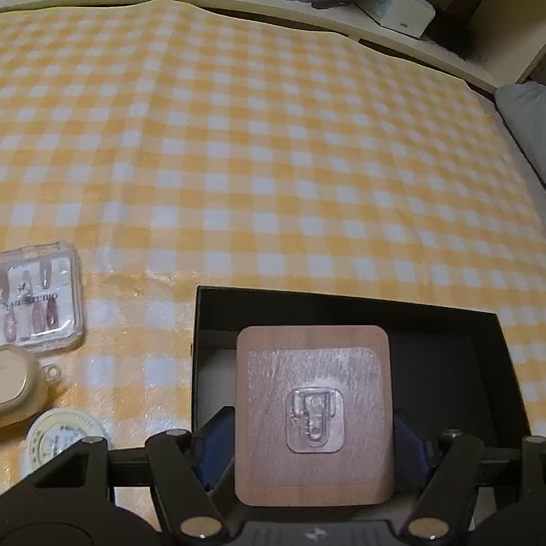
Q: In three-dimensional space, how far apart are the square wooden block at [314, 399] and the black box at [451, 367]?
A: About 14.4 cm.
Q: Judging by the image, how wide do you think the square wooden block is?
A: About 5.2 cm.
Q: Along the viewing direction, how far away is the yellow checked cloth?
A: About 29.3 cm.
Q: ok so the black box and the square wooden block, which one is further away from the camera in this shot
A: The black box.
